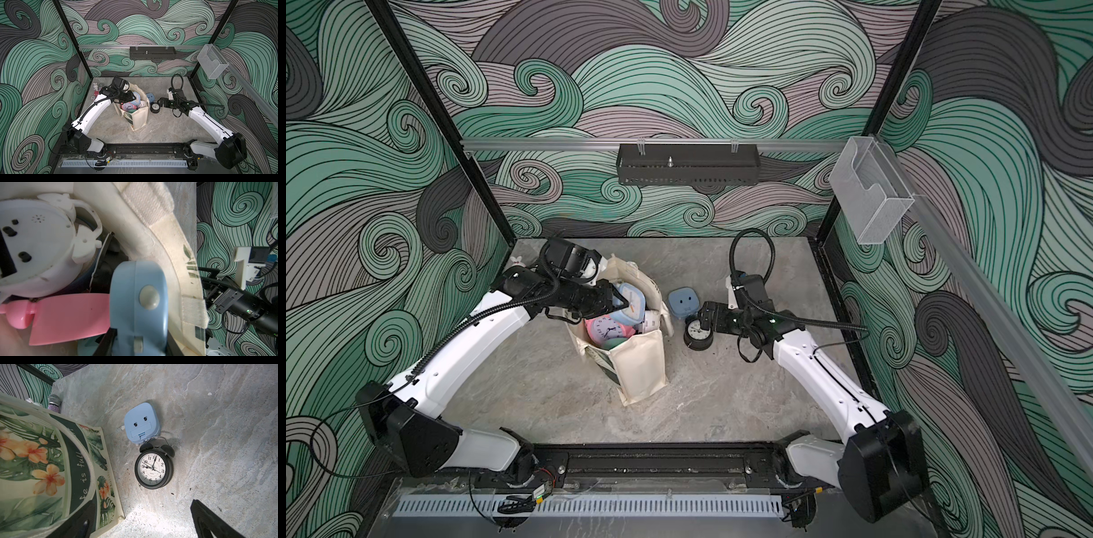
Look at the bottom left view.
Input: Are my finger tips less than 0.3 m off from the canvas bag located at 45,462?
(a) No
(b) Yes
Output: (b) Yes
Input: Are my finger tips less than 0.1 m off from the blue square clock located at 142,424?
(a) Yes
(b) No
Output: (b) No
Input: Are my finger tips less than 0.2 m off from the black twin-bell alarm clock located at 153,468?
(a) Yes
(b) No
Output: (a) Yes
